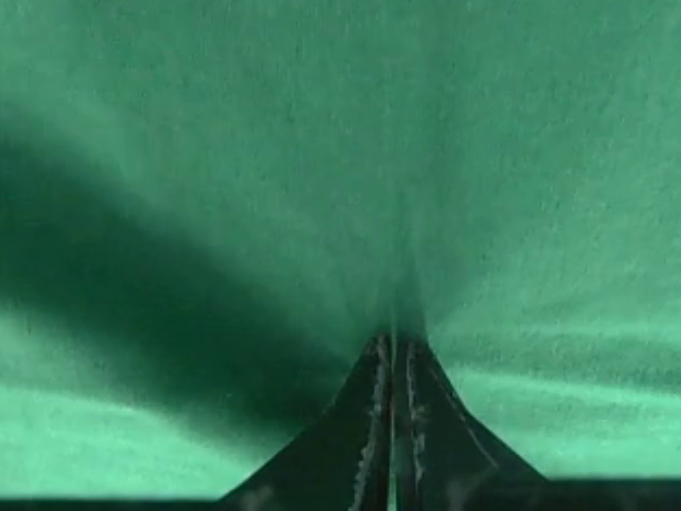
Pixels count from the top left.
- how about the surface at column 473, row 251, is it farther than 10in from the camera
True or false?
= False
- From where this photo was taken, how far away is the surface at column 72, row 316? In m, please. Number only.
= 0.152
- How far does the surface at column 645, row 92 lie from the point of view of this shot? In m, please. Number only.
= 0.098
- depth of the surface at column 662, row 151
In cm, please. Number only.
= 10.3
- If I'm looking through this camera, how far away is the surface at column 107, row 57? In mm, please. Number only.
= 109
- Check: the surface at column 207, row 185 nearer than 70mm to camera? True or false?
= False
